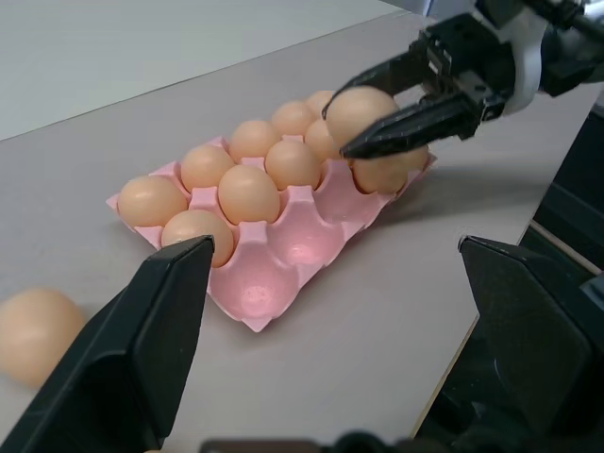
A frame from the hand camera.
Q: What's farther from the viewpoint: the surface at [238, 159] or the surface at [508, 365]?
A: the surface at [238, 159]
Q: What's farther from the viewpoint: the pink egg carton near [282, 248] or the surface at [543, 330]?
A: the pink egg carton near [282, 248]
Q: What's farther from the viewpoint: the surface at [458, 344] or the surface at [219, 71]?
A: the surface at [219, 71]
Q: How far is the surface at [156, 173] from me, looking through this camera?
A: 249 millimeters
Q: distance camera the surface at [387, 306]
A: 239 millimeters
